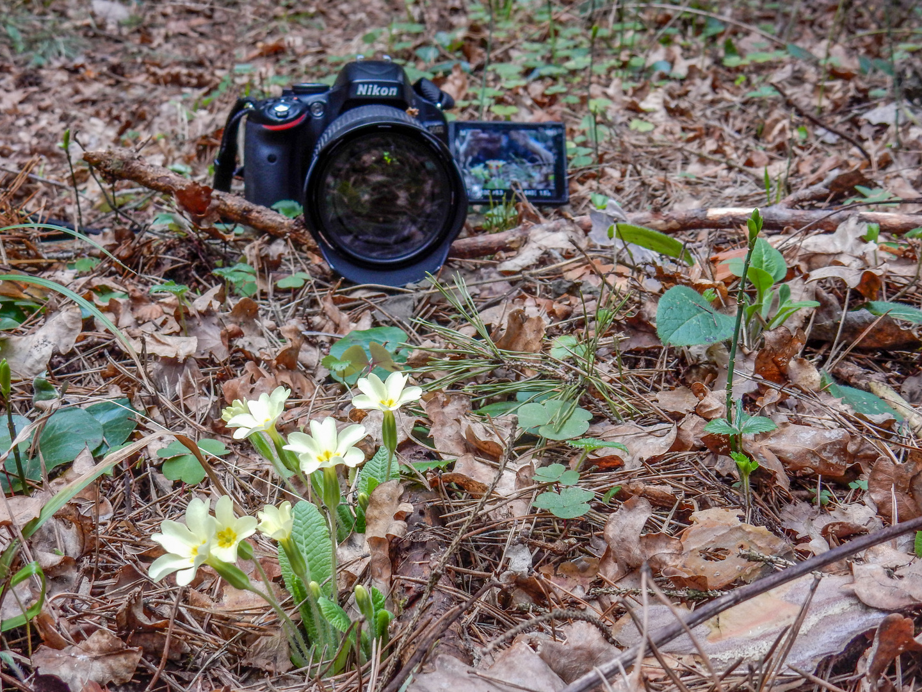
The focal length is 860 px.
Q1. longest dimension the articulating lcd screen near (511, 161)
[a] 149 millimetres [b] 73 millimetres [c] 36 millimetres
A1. [b]

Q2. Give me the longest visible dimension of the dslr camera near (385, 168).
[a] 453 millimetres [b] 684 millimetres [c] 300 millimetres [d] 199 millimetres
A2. [d]

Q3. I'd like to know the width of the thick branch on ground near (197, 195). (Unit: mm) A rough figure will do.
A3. 17 millimetres.

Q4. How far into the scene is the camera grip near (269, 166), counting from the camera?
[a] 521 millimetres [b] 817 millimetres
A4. [a]

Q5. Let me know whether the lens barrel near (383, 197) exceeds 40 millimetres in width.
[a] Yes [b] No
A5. [a]

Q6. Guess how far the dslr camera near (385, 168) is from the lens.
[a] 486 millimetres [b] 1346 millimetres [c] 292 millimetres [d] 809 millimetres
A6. [a]

